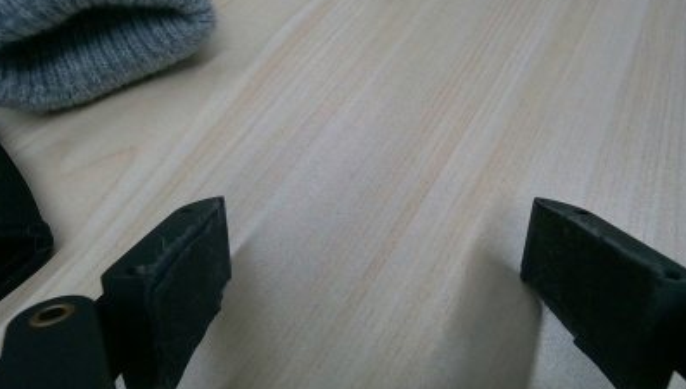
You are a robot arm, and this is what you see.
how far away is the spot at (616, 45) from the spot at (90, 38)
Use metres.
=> roughly 0.193 metres
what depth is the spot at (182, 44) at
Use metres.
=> 0.126 metres or so.
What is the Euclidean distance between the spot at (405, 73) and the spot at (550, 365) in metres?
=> roughly 0.104 metres
